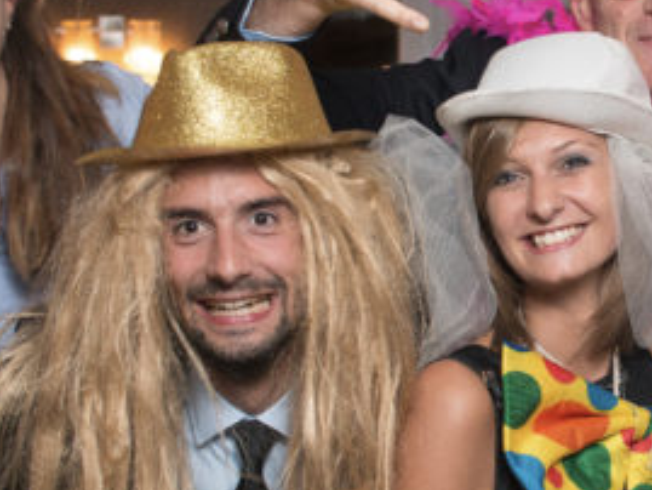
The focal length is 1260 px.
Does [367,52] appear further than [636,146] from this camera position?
Yes

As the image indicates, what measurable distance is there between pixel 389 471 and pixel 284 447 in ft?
0.59

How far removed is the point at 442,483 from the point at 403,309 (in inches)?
12.4

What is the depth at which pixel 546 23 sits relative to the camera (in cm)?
212

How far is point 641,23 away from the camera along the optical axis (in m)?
2.03

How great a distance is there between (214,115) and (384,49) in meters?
4.28

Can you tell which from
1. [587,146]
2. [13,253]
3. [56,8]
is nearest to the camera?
[587,146]

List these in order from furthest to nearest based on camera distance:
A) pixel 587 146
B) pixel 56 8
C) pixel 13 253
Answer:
pixel 56 8 → pixel 13 253 → pixel 587 146

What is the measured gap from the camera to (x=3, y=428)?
167 cm

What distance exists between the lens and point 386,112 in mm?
2079

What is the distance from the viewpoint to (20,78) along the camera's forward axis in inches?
81.5

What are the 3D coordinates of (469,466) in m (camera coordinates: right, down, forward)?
(0.16, 0.26, 1.44)

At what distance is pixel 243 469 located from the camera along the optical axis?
5.45 feet

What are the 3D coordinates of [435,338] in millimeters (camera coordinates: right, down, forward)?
(139, 119, 1604)

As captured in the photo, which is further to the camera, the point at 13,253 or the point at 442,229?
the point at 13,253

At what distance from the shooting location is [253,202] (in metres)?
1.64

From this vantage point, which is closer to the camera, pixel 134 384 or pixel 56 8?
pixel 134 384

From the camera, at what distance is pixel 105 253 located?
1.68 meters

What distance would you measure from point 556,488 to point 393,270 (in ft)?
1.25

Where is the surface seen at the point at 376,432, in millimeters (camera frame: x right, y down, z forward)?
(64, 237, 1588)

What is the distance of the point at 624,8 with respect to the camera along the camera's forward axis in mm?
2035

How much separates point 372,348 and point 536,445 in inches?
10.5

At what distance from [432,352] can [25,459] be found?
54cm
